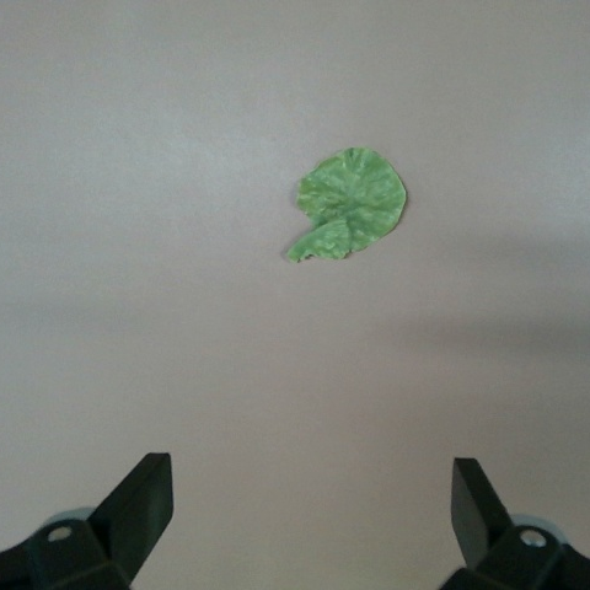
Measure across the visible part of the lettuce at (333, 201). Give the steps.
Real size ~ 10.3 cm
Edges: (313, 168), (363, 249)
Size in pixels = sqrt((363 - 313)**2 + (249 - 168)**2) = 95 px
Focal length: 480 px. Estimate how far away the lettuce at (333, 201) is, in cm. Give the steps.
Distance from the camera = focal length * real size / size in pixels = 480 * 10.3 / 95 = 52.0 cm
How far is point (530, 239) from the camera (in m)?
0.523
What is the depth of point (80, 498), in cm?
62.2
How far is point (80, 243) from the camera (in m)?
0.554
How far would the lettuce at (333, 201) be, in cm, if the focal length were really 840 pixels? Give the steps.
Distance from the camera = focal length * real size / size in pixels = 840 * 10.3 / 95 = 91.1 cm
